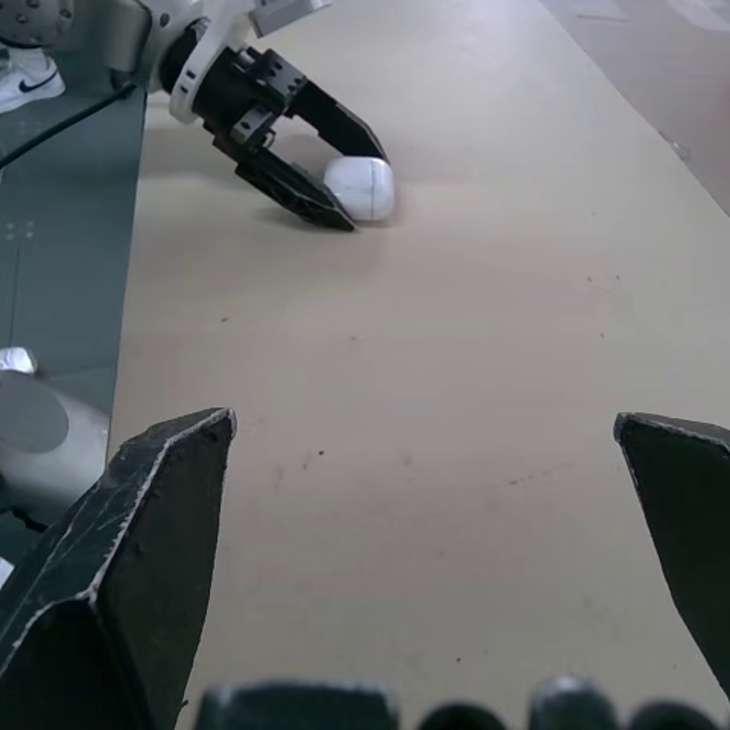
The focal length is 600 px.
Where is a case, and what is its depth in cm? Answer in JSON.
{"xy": [359, 187], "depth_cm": 34.9}
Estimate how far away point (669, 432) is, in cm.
8.8
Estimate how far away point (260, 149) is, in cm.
33.0
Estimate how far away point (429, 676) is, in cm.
21.0
